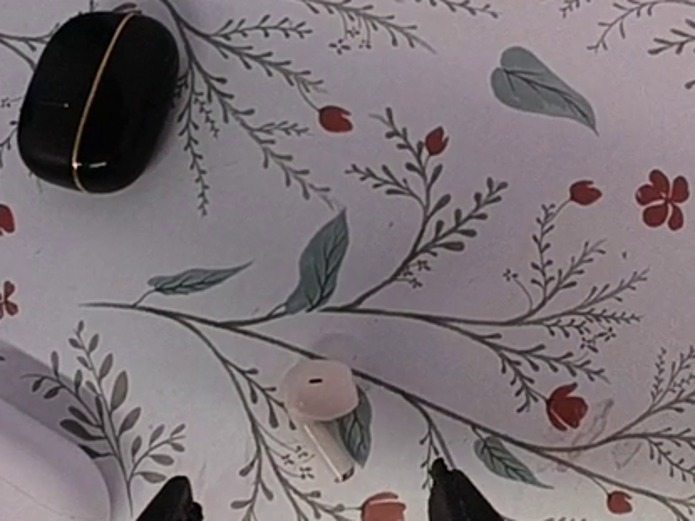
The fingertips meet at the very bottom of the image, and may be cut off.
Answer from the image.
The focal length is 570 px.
- wrist image vertical delta from the gripper axis to the black case at <99, 103>: Up 5.2 centimeters.
- wrist-cam gripper alignment to the flowered cloth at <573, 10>: Right 7.6 centimeters, up 7.6 centimeters.
- the loose earbud lateral position vs fingertips: Right 0.3 centimeters.
- the closed white case at <20, 471> offset from the gripper tips along pointing direction: 2.3 centimeters.
